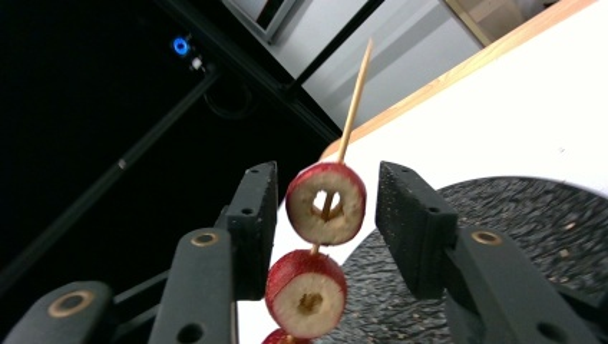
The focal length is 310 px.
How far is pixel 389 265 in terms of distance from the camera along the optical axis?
225 millimetres

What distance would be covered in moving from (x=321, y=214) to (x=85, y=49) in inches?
57.97

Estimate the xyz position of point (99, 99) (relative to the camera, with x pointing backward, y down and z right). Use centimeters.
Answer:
(-118.3, -27.5, -77.9)

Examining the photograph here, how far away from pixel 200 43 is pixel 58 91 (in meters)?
0.612

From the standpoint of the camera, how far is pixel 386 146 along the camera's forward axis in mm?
406

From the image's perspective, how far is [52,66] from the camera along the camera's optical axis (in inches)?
44.27

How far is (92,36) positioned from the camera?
1229 millimetres

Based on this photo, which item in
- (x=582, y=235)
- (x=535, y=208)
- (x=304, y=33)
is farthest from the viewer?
(x=304, y=33)

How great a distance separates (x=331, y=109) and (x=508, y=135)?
1.612m

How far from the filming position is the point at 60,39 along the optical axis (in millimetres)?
1163

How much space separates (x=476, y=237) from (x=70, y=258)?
1.275 meters

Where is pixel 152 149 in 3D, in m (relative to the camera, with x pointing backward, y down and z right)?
(-1.242, -0.087, -0.602)

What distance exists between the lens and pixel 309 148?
1.674 meters

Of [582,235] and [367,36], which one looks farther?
[367,36]

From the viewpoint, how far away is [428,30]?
4.344 ft

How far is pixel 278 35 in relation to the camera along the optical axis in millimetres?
1614

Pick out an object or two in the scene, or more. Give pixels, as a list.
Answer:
- wooden skewer [353, 101]

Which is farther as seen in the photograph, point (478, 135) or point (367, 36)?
point (367, 36)
